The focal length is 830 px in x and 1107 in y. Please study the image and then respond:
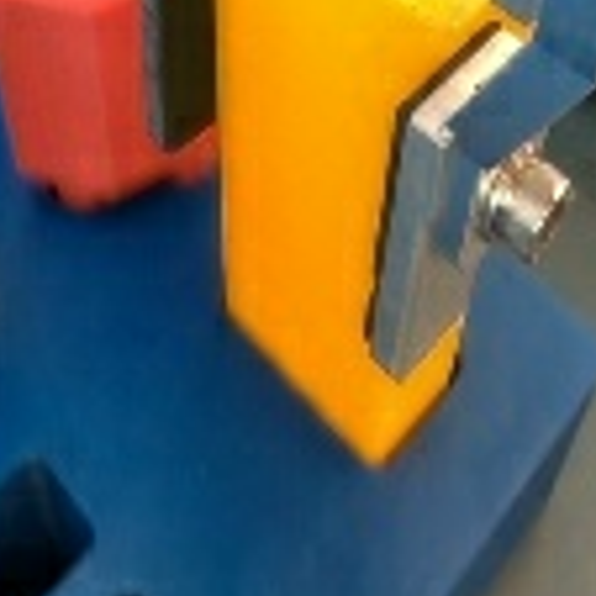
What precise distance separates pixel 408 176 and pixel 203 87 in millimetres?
57

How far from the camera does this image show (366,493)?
171mm

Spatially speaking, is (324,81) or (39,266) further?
(39,266)

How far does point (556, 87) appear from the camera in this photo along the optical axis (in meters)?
0.10

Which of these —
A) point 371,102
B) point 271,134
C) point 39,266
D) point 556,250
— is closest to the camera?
point 371,102

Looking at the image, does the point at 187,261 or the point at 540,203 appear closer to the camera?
the point at 540,203

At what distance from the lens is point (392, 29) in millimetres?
122

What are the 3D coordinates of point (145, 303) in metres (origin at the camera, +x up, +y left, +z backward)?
(-0.001, 0.036, -0.193)

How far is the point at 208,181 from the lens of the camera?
213mm

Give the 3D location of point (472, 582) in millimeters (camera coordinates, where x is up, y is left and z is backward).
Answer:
(-46, -37, -178)

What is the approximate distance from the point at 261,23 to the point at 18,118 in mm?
74

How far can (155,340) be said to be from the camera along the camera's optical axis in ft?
0.62

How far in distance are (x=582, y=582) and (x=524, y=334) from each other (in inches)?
2.34

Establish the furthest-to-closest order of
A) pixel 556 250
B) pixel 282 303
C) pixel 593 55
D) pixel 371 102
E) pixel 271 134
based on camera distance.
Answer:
pixel 556 250
pixel 282 303
pixel 271 134
pixel 371 102
pixel 593 55

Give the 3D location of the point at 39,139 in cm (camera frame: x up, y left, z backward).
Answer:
(2.7, 6.0, -18.9)

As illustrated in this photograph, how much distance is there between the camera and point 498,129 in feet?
0.35

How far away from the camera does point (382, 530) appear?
167 millimetres

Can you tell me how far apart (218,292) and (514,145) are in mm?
100

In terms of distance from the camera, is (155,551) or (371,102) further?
(155,551)

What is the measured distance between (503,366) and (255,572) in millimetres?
68

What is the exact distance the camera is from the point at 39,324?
189 mm

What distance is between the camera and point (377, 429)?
0.17 m

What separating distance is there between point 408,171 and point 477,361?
8.3cm
